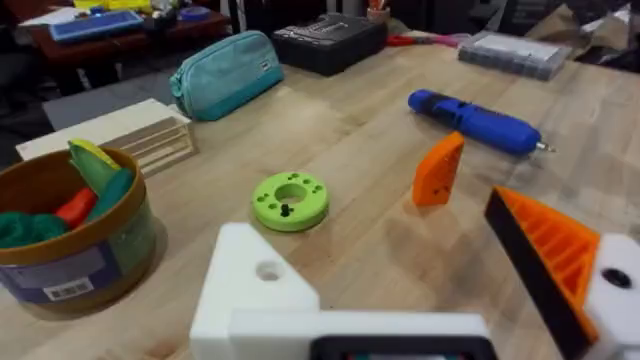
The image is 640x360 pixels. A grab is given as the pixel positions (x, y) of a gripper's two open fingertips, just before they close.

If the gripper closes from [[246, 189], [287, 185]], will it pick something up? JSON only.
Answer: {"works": false, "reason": "finger_hits_object"}

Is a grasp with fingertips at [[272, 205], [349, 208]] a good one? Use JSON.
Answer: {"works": false, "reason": "finger_hits_object"}

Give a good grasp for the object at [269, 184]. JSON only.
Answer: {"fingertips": [[275, 240], [290, 202]]}

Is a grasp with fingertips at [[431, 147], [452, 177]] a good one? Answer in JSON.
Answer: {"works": true}

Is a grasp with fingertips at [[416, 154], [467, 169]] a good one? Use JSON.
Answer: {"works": true}

